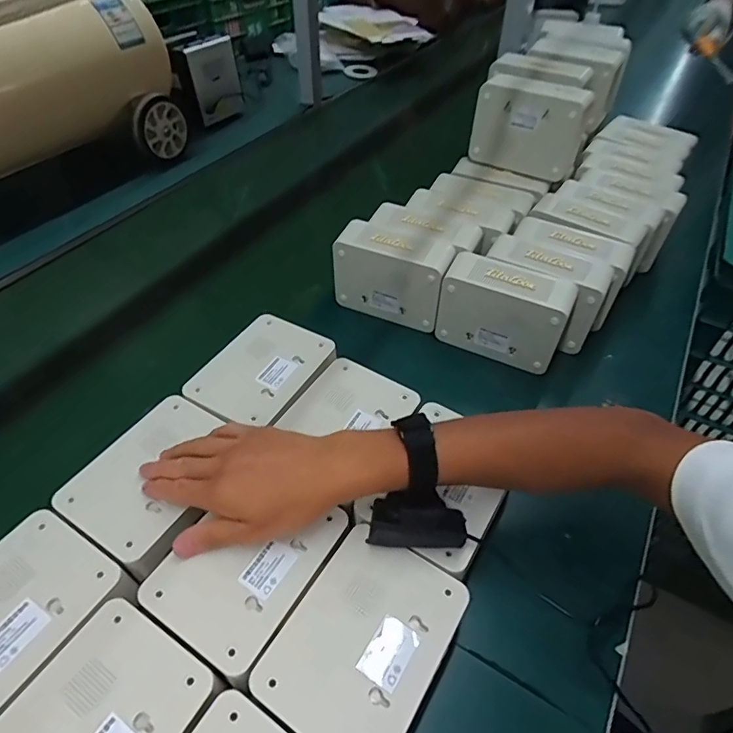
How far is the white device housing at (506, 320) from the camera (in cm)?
57.8
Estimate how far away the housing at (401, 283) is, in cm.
62.2
